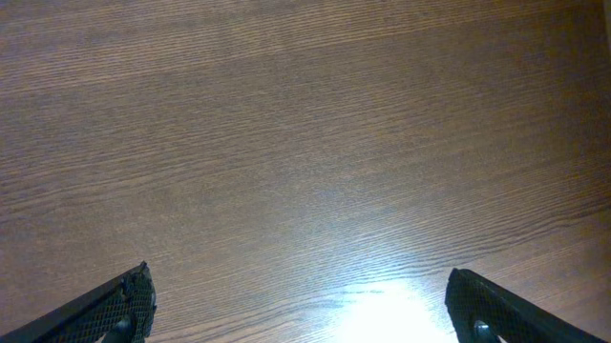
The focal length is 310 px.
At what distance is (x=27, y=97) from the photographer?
0.265m

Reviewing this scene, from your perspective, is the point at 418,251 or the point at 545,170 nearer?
the point at 418,251

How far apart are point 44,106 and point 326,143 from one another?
0.258 m

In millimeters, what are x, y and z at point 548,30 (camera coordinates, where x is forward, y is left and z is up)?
(384, -308, 176)

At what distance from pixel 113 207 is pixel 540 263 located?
0.494 meters

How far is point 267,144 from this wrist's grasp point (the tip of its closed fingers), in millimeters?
226

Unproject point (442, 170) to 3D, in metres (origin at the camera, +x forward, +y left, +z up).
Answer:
(0.354, -0.160, 0.000)

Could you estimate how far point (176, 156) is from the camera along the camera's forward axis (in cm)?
29.2

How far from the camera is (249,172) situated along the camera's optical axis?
307 mm

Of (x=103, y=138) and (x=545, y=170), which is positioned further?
(x=545, y=170)

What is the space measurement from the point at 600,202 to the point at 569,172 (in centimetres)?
6.5

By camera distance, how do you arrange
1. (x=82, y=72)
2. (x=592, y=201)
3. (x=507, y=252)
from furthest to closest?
(x=592, y=201) > (x=507, y=252) > (x=82, y=72)

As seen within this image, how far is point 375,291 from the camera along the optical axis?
338 mm

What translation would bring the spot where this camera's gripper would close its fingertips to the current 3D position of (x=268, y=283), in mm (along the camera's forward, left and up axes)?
(218, 34, -80)

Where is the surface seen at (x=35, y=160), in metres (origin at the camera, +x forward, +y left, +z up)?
(0.267, 0.232, 0.009)

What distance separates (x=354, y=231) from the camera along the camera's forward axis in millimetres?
332

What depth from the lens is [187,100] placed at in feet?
0.961

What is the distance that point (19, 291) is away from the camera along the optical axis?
266mm

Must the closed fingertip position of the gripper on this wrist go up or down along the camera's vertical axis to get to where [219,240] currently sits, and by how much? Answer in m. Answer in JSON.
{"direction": "down", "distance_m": 0.034}

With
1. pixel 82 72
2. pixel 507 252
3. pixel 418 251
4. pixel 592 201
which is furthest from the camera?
pixel 592 201

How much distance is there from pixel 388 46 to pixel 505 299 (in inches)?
12.45

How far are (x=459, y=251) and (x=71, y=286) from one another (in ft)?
1.315

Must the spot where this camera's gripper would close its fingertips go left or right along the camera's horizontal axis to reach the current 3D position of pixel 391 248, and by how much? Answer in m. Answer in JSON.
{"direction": "right", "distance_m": 0.099}

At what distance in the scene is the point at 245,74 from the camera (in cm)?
30.4

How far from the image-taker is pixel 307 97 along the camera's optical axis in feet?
1.044

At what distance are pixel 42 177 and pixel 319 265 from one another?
268 millimetres

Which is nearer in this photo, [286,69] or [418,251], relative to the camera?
[286,69]
